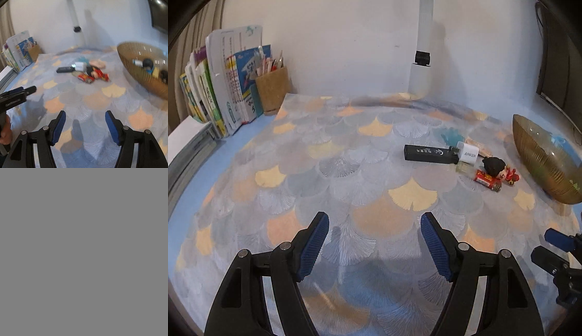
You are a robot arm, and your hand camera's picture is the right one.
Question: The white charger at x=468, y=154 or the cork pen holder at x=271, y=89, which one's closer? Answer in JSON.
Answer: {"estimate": "white charger"}

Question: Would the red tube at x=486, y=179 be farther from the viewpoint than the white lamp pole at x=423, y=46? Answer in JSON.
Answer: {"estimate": false}

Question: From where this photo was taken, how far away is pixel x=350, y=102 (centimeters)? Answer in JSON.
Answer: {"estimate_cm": 32.5}

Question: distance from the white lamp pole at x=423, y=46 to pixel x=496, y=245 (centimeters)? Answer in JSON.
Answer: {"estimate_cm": 35.9}

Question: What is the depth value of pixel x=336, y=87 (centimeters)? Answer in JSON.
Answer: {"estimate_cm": 39.1}

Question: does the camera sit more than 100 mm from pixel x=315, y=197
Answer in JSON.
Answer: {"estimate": true}

